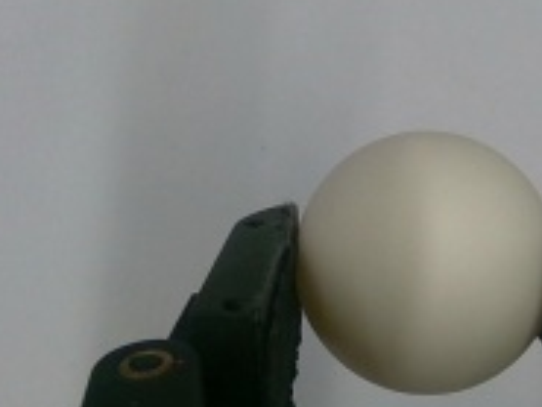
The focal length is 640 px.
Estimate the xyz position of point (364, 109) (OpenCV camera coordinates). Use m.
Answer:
(0.041, -0.041, 0.276)

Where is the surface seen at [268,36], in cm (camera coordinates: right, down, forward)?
(0.0, -7.6, 29.4)

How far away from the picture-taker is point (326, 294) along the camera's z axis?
8.2 centimetres

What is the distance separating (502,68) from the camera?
261mm

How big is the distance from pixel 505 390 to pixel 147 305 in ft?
0.524

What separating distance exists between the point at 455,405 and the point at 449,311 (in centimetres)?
19.8

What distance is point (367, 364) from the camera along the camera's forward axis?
0.266ft

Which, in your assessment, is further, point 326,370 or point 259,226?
point 326,370

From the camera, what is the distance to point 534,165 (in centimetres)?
25.2

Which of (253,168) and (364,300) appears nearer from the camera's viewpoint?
(364,300)

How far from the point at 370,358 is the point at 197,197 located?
0.724 ft

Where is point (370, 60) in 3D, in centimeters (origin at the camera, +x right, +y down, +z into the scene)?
(4.4, -6.3, 27.8)

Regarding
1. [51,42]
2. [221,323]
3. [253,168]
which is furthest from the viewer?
[51,42]

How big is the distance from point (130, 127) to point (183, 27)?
5.2 cm

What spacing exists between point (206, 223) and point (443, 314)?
0.223m

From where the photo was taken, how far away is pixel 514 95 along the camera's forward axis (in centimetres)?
25.8

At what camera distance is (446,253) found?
0.074 meters

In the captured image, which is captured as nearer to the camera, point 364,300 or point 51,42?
point 364,300

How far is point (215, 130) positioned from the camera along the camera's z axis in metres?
0.296

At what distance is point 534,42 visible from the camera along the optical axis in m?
0.258

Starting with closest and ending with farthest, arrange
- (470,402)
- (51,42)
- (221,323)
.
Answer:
(221,323), (470,402), (51,42)

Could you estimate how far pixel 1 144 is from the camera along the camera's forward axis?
12.89 inches

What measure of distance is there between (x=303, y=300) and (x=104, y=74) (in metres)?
0.253
